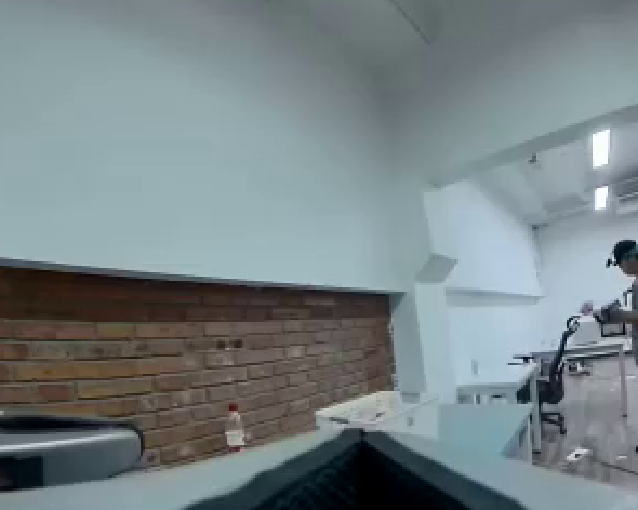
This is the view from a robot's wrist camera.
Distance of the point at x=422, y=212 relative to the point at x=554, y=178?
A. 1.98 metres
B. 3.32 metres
B
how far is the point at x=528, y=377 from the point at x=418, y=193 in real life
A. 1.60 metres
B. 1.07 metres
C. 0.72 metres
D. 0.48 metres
A
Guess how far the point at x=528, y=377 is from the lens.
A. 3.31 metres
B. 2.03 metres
B
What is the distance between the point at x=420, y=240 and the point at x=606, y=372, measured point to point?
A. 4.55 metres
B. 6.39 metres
A
